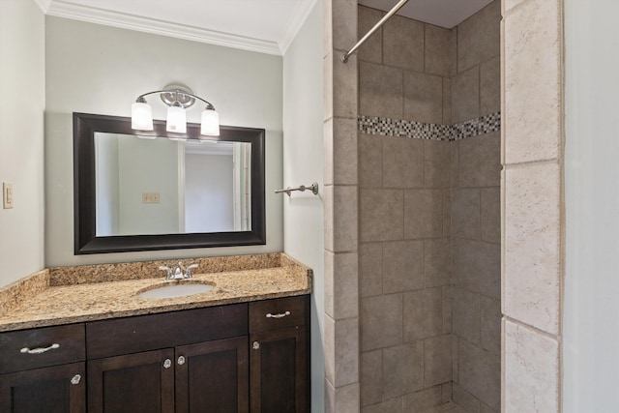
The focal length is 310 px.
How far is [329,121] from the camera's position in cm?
149

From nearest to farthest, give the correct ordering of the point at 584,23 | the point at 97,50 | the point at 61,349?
the point at 584,23
the point at 61,349
the point at 97,50

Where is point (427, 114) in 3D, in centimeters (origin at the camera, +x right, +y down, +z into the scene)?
(80, -62, 208)

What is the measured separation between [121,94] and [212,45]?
69cm

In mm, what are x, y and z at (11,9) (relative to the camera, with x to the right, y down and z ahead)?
(-1437, -950, 1476)

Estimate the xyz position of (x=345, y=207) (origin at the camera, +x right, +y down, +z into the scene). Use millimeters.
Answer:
(177, 5, 1497)

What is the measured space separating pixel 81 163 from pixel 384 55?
2002 mm

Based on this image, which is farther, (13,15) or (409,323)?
(409,323)

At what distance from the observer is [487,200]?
1.88 metres

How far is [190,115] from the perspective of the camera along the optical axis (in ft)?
6.88

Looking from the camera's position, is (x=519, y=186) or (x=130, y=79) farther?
(x=130, y=79)

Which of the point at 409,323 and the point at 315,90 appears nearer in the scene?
the point at 315,90

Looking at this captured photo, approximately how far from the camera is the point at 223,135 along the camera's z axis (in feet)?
7.13

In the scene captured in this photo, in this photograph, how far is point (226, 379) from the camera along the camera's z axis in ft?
5.28

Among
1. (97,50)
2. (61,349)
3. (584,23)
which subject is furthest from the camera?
(97,50)

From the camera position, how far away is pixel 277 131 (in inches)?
90.7

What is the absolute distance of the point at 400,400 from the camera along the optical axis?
2.02 meters

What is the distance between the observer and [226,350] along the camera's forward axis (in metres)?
1.61

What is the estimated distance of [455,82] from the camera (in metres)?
2.10

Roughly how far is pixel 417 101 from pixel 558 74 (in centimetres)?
161

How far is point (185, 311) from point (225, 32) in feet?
5.97

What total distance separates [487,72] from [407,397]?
84.2 inches

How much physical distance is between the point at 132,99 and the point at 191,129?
15.4 inches
